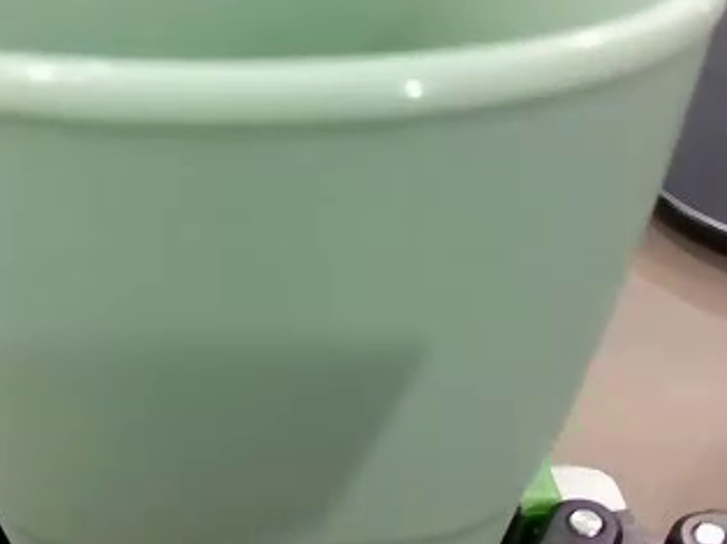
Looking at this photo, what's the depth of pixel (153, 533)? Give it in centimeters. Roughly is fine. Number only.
8

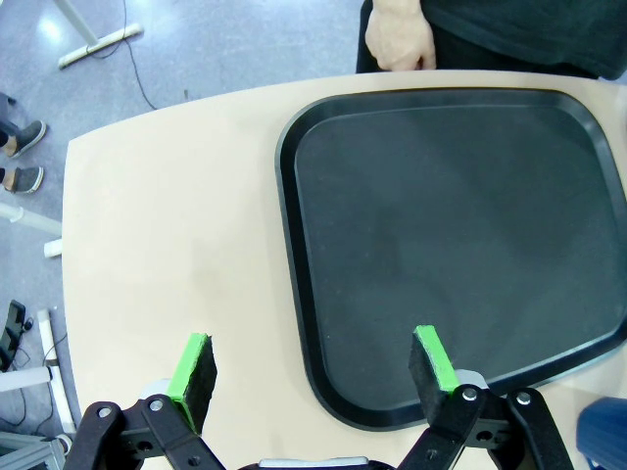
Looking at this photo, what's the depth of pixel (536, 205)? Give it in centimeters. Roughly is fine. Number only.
27

